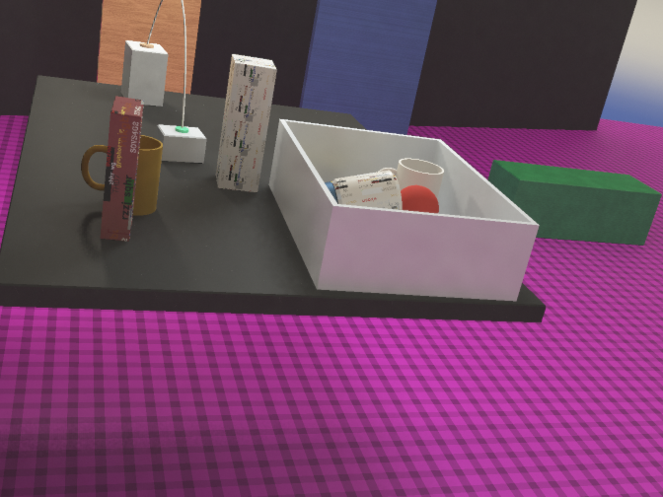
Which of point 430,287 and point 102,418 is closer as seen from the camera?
point 430,287

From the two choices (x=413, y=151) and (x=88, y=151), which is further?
(x=413, y=151)

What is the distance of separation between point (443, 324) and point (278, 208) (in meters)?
1.377

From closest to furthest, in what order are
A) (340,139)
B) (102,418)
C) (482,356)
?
(340,139) < (102,418) < (482,356)

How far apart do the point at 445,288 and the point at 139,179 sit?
463 millimetres

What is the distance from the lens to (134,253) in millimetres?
1079

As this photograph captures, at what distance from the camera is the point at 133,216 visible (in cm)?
119.4

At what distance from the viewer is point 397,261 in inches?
42.95

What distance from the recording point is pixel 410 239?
1.081 meters

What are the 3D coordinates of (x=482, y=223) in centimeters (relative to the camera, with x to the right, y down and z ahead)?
(20.6, -3.4, 109.6)

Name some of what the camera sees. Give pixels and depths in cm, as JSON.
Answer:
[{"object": "box", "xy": [121, 168], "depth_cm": 106.7}]

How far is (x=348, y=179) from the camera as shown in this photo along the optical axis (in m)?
1.163

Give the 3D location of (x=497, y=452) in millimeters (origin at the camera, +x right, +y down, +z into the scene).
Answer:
(414, 507, 2002)

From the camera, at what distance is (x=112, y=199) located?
1.083 meters

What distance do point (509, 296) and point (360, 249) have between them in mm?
244

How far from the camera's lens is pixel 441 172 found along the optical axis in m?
1.337

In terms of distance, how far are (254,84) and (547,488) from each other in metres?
1.203

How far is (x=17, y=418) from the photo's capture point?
1804 mm
